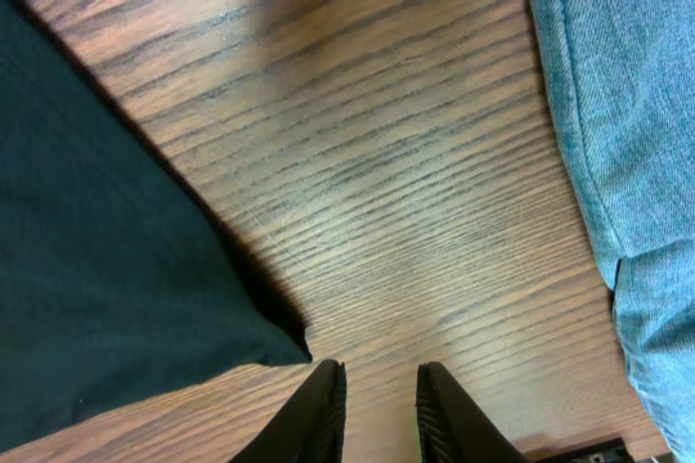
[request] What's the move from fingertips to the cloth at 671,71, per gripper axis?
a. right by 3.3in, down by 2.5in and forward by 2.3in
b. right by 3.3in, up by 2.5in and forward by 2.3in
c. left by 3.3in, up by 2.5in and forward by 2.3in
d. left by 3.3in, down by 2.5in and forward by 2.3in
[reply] b.
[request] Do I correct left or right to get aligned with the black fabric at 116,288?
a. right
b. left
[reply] b.
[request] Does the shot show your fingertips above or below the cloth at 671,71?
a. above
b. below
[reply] b.
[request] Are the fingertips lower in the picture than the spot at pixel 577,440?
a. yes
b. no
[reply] b.
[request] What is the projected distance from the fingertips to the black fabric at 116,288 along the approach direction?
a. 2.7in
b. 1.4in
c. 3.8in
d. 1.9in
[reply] a.
